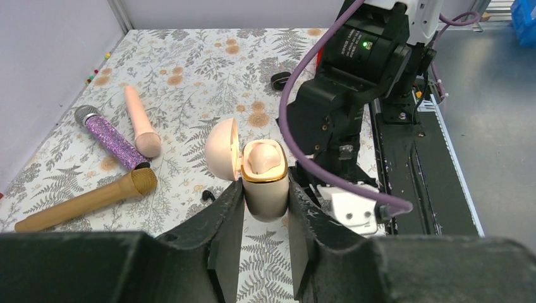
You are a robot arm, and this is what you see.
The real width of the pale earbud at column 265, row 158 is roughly 0.6 in.
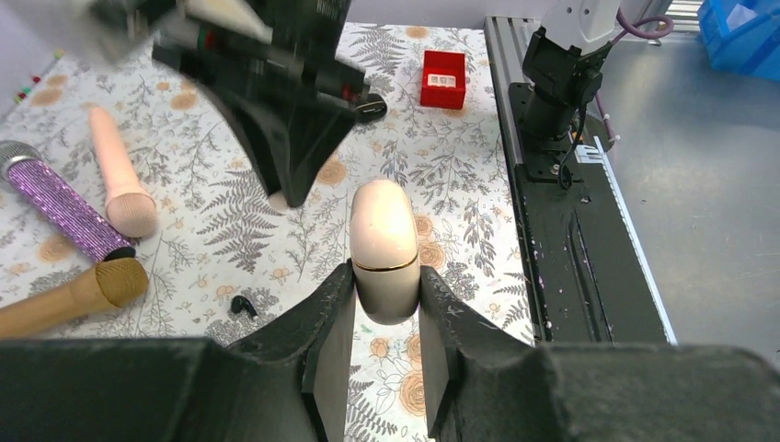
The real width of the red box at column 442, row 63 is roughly 2.6 in.
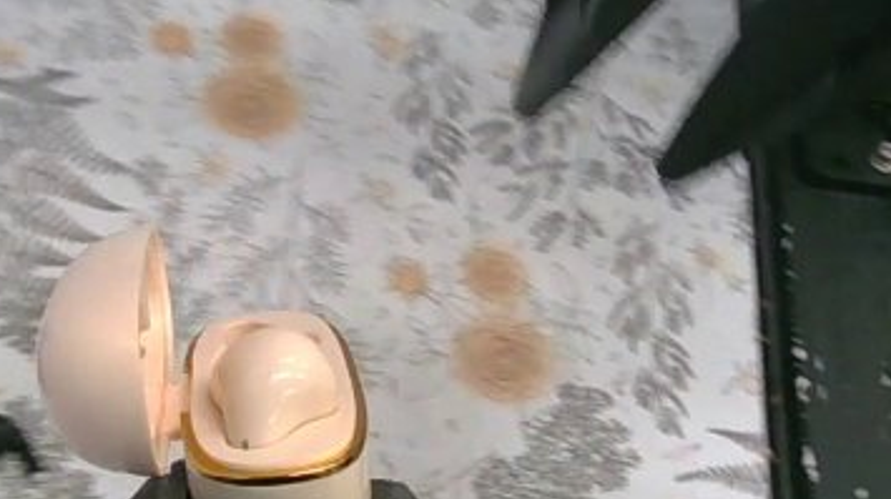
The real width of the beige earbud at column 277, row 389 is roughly 0.6 in.
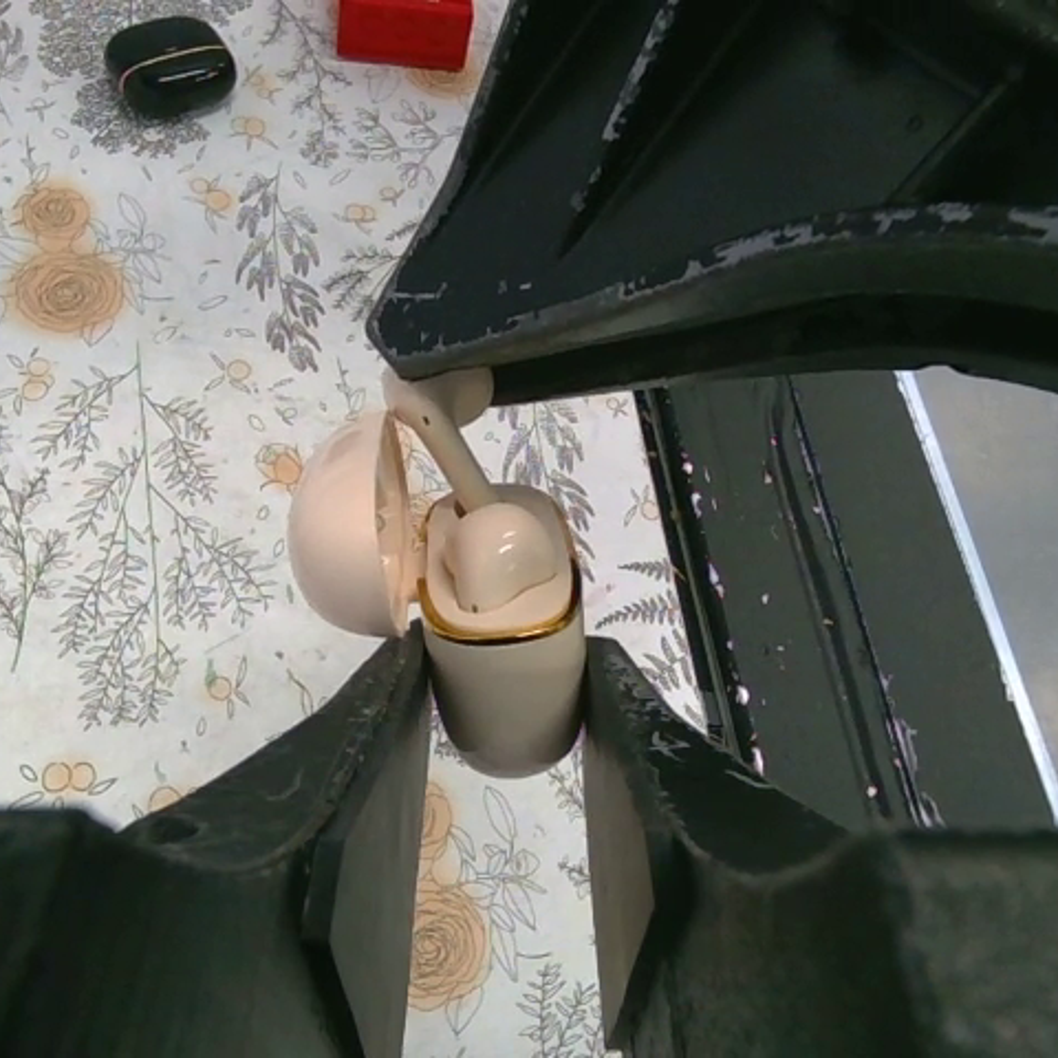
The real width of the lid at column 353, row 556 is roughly 0.6 in.
